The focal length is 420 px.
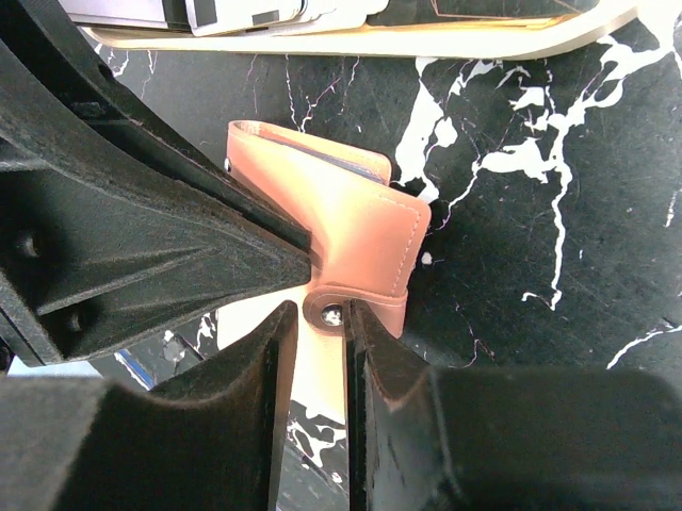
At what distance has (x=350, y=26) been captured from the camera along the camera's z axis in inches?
4.60

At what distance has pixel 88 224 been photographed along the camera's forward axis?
10.7cm

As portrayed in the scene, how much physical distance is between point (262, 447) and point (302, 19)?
0.113 m

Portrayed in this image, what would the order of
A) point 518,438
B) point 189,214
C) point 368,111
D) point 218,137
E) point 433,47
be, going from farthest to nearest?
1. point 218,137
2. point 368,111
3. point 189,214
4. point 433,47
5. point 518,438

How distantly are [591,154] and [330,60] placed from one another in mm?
87

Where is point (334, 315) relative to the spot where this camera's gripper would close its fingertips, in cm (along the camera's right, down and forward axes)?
(0.5, 0.4, 0.5)

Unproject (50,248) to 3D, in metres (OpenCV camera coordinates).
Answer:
(-0.076, -0.003, 0.108)

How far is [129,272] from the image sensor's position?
0.114 metres

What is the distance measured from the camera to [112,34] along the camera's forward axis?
135mm

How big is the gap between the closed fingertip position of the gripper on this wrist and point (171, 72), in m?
0.127

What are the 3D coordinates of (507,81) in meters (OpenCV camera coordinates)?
(0.046, -0.050, 0.116)

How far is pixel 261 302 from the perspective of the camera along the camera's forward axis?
0.175 meters

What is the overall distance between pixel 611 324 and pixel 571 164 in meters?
0.049

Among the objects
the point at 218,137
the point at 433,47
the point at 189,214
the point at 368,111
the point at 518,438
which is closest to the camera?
the point at 518,438

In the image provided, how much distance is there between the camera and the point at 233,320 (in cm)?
19.0

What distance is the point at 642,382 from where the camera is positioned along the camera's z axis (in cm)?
3.4

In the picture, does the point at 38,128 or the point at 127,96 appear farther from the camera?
the point at 127,96

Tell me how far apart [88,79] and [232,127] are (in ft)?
0.180

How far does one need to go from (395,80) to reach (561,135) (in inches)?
2.06

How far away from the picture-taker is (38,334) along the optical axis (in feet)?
0.355

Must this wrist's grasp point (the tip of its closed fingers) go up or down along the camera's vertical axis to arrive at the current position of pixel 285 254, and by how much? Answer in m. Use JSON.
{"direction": "up", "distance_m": 0.018}

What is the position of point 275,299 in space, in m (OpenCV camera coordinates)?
(-0.027, 0.016, 0.169)

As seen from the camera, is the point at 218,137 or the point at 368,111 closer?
the point at 368,111

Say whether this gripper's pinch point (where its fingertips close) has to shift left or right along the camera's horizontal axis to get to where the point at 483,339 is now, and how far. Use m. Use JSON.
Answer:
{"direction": "right", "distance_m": 0.058}

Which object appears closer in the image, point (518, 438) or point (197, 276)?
point (518, 438)

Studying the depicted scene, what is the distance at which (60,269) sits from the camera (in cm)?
11.0

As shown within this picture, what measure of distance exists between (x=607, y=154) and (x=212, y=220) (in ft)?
0.351
